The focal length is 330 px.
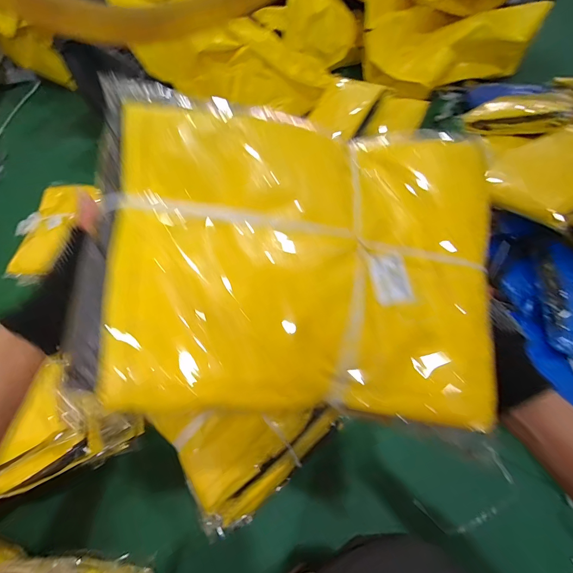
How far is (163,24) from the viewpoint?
1004 millimetres

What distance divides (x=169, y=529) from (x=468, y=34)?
180.3 centimetres

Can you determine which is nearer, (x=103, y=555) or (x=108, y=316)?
(x=108, y=316)

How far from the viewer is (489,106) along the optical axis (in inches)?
40.64

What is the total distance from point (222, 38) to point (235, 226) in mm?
1217

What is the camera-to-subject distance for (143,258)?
0.230 m

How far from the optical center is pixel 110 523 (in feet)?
1.932

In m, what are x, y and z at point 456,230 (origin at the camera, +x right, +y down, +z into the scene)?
(0.137, -0.046, 0.274)

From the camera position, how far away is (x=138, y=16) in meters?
0.989

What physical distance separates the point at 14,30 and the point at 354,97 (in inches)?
62.13

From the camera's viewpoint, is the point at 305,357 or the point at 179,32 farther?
the point at 179,32

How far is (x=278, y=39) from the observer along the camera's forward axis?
1187 mm

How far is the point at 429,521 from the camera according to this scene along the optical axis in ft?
2.002

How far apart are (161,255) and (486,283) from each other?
0.261m

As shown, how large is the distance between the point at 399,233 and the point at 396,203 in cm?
2.6

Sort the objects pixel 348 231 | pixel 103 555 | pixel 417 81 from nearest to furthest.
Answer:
pixel 348 231
pixel 103 555
pixel 417 81

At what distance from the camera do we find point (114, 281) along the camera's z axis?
229 mm

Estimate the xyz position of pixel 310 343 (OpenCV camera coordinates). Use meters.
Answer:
(0.017, 0.043, 0.251)

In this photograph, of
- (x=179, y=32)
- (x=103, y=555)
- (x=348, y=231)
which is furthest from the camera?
(x=179, y=32)

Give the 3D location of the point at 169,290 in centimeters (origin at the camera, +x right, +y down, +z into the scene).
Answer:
(-8.2, 0.2, 22.6)

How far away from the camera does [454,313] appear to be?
26.3 centimetres

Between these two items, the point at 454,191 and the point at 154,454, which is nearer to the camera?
the point at 454,191

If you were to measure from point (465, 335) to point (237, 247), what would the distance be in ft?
0.613
